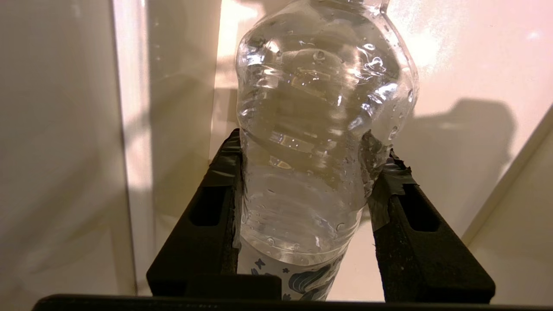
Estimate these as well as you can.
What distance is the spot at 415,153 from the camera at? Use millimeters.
171
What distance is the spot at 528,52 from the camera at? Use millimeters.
138
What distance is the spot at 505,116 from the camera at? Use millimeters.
155
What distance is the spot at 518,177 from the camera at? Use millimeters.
165
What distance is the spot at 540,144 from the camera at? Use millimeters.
155
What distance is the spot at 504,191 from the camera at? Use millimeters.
170
